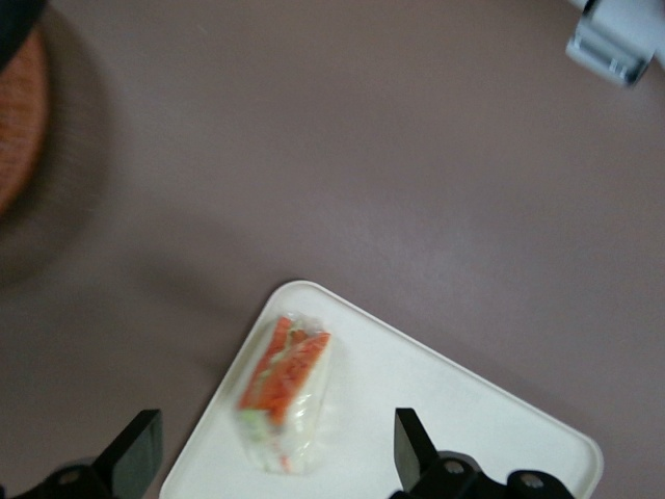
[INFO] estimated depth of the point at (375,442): 39.2 cm
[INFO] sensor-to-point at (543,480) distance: 9.8 cm
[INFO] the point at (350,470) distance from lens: 39.1 cm
